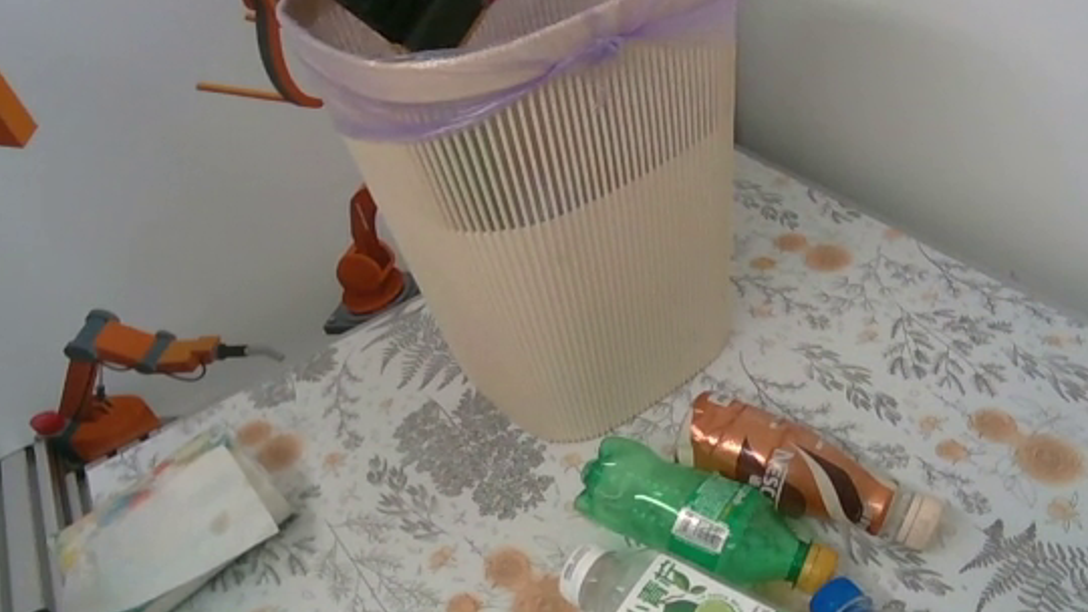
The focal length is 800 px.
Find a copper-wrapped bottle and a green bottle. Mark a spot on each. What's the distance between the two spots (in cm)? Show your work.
Copper-wrapped bottle: at (802, 468), depth: about 48.4 cm
Green bottle: at (692, 508), depth: about 46.7 cm
Difference across the image: about 7.4 cm
Depth difference = 48.4 - 46.7 = 1.7 cm
Total distance = sqrt(difference across the image^2 + depth difference^2) = sqrt(7.4^2 + 1.7^2) = 7.6 cm
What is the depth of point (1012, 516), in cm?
49.2
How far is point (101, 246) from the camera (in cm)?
66.1
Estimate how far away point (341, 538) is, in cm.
57.5
